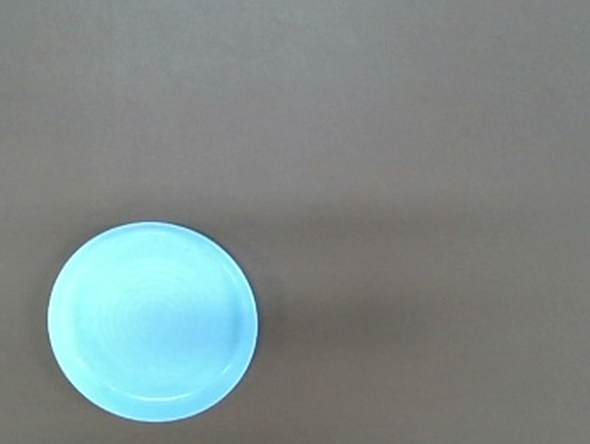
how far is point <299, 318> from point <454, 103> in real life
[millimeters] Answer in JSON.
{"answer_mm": 231}
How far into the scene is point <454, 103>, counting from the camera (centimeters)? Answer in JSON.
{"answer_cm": 57.8}
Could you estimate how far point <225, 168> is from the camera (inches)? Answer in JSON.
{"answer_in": 22.5}
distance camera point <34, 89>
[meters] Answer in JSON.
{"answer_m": 0.546}
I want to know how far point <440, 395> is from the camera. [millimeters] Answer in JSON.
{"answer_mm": 625}
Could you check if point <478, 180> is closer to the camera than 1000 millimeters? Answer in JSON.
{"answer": true}
